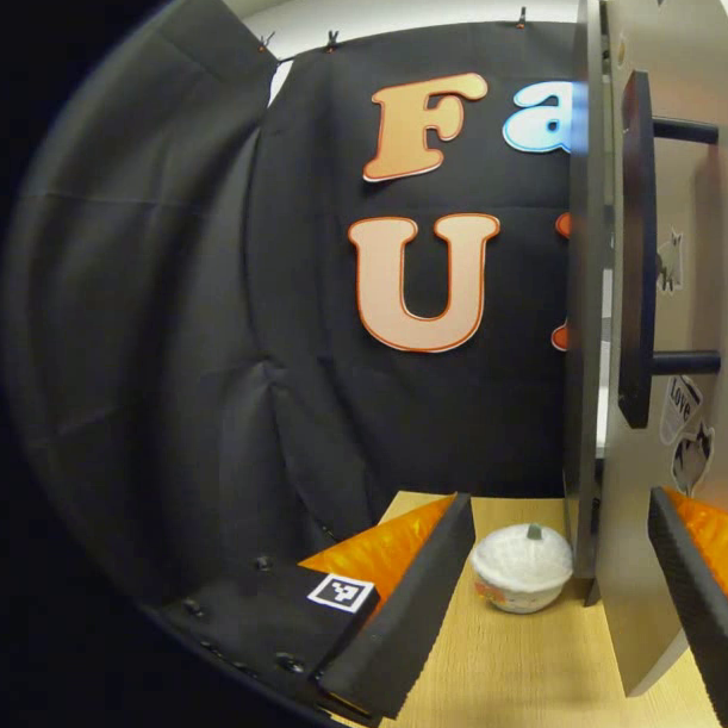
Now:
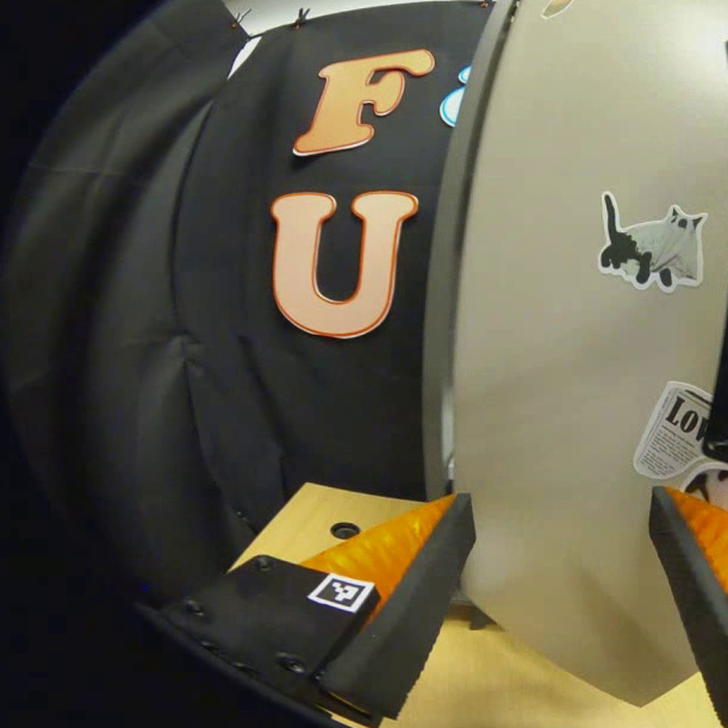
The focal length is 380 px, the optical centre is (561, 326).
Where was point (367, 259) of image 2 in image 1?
[455, 277]
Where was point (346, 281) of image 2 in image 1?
[434, 299]
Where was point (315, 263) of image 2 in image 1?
[401, 284]
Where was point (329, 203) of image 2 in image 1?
[410, 226]
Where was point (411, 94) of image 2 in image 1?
[472, 118]
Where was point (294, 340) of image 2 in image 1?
[384, 357]
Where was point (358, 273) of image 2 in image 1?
[446, 291]
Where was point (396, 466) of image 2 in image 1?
[492, 471]
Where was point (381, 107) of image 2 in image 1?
[445, 132]
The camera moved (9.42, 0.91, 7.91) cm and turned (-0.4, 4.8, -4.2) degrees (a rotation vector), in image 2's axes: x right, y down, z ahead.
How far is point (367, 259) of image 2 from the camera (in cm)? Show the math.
In image 1: (455, 277)
Lens distortion: too large to triangulate
Depth: about 61.9 cm
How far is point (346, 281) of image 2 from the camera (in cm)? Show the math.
In image 1: (434, 299)
Lens distortion: too large to triangulate
Depth: about 62.2 cm
